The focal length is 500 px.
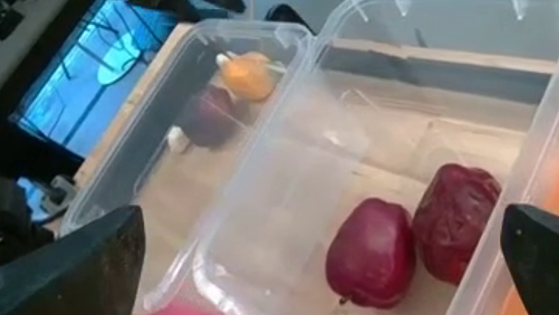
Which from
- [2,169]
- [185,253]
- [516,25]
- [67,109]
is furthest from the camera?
[67,109]

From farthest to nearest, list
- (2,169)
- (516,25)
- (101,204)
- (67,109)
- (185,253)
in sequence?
1. (67,109)
2. (2,169)
3. (101,204)
4. (185,253)
5. (516,25)

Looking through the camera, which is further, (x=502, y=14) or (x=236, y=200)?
(x=236, y=200)

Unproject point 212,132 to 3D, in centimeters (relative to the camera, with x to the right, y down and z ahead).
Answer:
(-8.8, -3.3, 66.8)

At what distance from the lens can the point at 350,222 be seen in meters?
0.397

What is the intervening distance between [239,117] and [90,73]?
2.820 meters

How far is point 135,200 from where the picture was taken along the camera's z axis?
0.689 meters

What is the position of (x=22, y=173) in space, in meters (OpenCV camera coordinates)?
(-0.475, 0.028, 0.933)

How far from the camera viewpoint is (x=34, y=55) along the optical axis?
0.884 meters

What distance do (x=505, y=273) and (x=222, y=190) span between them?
0.201 metres

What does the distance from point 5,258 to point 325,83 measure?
44.2 centimetres

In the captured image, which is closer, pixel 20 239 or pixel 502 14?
pixel 502 14

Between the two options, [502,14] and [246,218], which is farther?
[246,218]

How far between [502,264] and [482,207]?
0.102 metres

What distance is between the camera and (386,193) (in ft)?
1.518

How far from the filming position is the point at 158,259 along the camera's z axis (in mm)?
609

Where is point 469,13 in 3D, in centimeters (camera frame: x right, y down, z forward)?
(12.7, -9.6, 32.9)

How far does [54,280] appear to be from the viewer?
73 millimetres

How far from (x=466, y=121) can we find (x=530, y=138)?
0.205m

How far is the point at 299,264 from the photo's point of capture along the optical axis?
1.568 ft

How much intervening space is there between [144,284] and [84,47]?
297.0 centimetres

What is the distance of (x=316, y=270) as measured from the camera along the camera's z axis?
469 mm

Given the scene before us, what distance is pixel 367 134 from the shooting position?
20.07 inches
